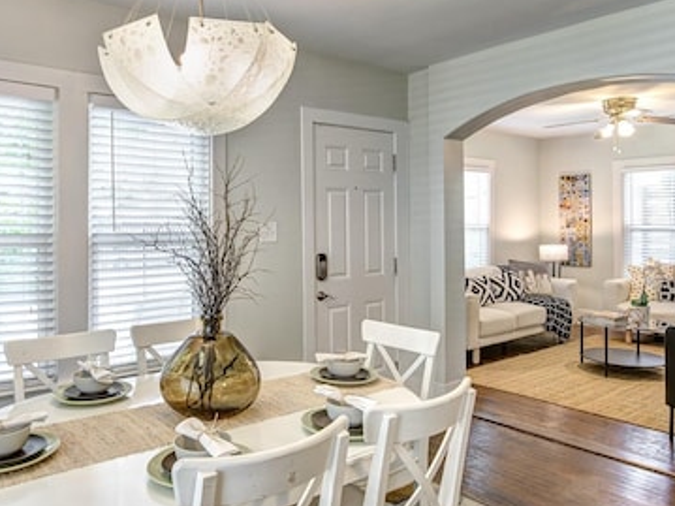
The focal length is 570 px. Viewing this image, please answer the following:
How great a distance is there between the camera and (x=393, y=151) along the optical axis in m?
4.50

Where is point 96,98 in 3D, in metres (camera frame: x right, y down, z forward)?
(-1.29, -0.82, 2.90)

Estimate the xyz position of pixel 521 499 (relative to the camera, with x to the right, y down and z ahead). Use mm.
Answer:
(918, 1238, 3021)

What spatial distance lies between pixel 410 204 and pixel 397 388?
8.40ft

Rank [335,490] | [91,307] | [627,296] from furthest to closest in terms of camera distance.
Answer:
[627,296] > [91,307] > [335,490]

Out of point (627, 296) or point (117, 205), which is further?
point (627, 296)

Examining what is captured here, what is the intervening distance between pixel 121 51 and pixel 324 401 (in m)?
1.42

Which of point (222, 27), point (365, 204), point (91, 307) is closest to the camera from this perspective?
point (222, 27)

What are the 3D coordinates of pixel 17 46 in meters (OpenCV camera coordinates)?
(-1.58, -1.02, 2.64)

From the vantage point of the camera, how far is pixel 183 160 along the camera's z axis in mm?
3278

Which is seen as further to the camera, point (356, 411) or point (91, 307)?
point (91, 307)

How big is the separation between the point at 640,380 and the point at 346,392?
398 cm

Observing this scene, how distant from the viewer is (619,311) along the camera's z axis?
6.05 meters

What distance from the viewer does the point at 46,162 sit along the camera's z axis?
9.04 ft

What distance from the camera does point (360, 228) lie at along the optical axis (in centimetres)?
430

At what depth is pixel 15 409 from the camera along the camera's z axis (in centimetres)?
199

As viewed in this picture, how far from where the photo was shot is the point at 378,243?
4.44 meters

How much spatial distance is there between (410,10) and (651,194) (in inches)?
217

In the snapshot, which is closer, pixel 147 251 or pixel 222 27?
pixel 222 27

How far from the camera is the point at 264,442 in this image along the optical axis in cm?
172

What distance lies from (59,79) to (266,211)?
1.46m

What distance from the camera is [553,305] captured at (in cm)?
680

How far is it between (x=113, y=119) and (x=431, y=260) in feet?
8.55
